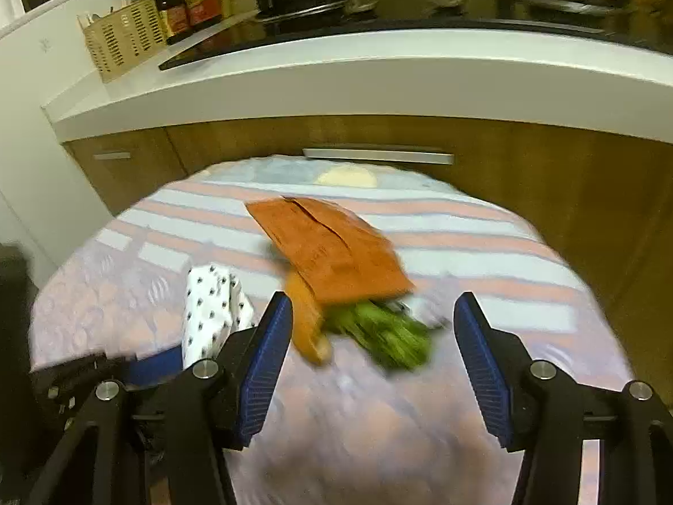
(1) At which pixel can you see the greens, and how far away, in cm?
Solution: (389,331), 18.0 centimetres
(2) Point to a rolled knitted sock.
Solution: Not found.
